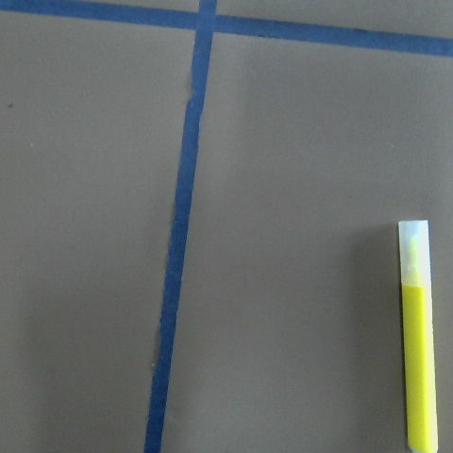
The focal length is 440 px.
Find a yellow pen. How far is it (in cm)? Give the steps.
Pixel: (417, 304)
Edge pixels: (404, 337), (432, 336)
Span in the image = sqrt((432 - 404)^2 + (337 - 336)^2) = 28 px
Physical span ≈ 1.5 cm
Depth = focal length * physical span / span in the image = 440 * 1.5 / 28 = 23.6 cm
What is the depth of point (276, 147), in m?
0.26
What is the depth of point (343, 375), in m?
0.26
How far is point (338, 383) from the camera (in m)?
0.26
